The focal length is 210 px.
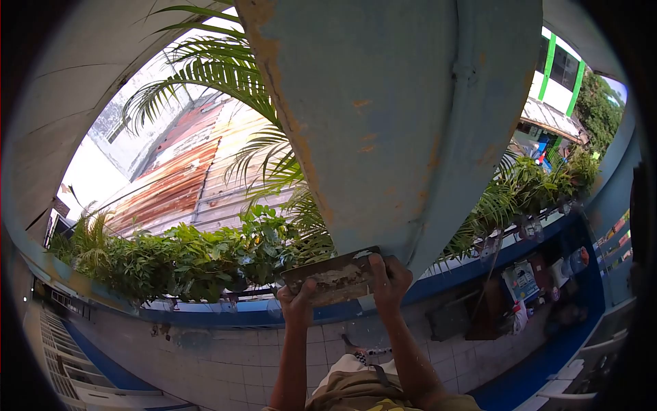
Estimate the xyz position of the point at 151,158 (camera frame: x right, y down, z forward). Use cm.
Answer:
(-622.6, -199.4, 538.5)

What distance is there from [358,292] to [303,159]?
314mm

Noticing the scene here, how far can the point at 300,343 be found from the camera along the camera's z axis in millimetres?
395

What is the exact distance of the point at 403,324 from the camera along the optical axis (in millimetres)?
353

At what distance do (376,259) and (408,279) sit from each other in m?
0.07

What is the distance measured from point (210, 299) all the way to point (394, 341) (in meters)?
1.40

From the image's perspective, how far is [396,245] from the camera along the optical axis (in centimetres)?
37.7

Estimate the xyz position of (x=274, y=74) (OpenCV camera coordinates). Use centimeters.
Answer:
(-3.1, -8.5, 10.5)

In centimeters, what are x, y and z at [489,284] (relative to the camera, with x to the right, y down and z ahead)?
(142.8, 61.2, 134.1)

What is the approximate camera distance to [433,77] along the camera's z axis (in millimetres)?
117

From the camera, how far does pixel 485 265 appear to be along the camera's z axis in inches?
49.69

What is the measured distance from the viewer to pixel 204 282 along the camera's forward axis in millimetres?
1125

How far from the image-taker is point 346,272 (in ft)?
1.27

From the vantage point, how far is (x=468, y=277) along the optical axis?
142.1 centimetres

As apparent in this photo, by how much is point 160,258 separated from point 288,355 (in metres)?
1.28

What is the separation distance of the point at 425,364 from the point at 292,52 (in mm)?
523

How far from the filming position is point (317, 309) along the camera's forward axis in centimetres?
221.2
